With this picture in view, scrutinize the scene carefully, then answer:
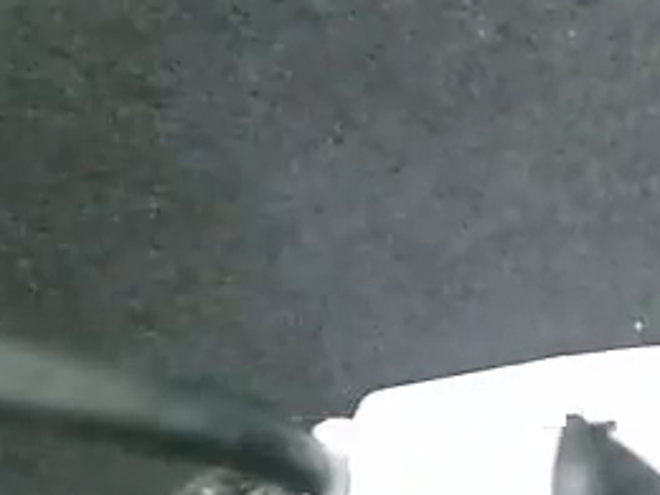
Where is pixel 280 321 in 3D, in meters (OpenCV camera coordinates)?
(-0.007, 0.011, 0.167)

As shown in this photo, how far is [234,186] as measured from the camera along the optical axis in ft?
0.552

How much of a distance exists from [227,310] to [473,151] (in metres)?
0.043

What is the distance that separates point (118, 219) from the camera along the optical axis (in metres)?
0.168

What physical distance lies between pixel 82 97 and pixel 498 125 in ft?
0.196

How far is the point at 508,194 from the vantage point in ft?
0.551

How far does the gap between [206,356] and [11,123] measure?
0.043 meters

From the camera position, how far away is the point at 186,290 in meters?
0.168

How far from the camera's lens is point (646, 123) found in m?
0.168

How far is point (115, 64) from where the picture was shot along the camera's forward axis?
16.9 centimetres

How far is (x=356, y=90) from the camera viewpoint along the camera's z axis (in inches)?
6.64

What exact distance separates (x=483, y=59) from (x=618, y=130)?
0.022m

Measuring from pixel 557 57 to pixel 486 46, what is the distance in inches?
0.42

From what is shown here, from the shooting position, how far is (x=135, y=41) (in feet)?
0.555

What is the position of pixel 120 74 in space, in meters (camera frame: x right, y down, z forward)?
(-0.030, -0.024, 0.169)

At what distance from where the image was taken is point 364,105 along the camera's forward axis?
0.553 feet

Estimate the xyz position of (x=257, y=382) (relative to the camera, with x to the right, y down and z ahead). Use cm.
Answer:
(-1.0, 1.9, 16.7)
